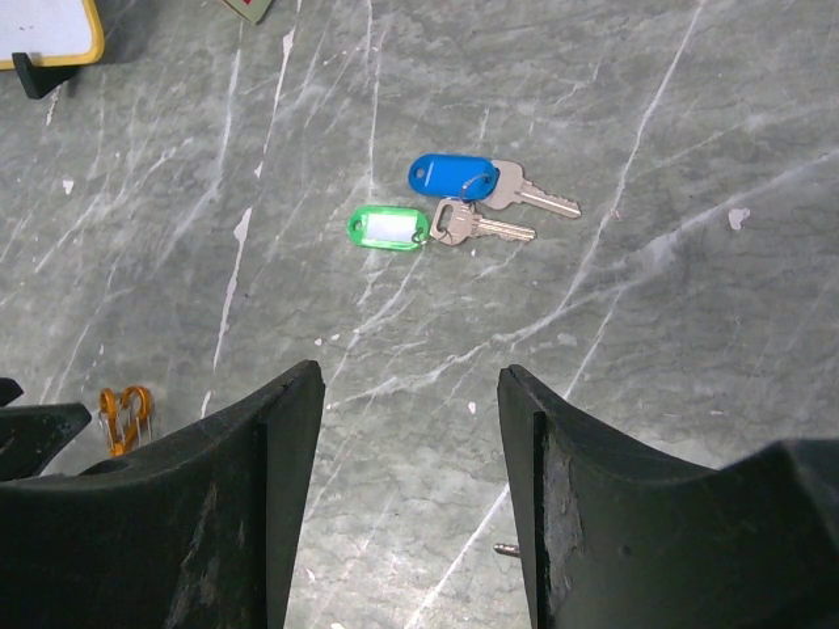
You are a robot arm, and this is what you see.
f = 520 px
Direction to move the gripper sideways, away from the blue-tagged key at column 467, row 177: left.
The green-tagged key at column 391, row 228 is, relative to the gripper in this image, on the left.
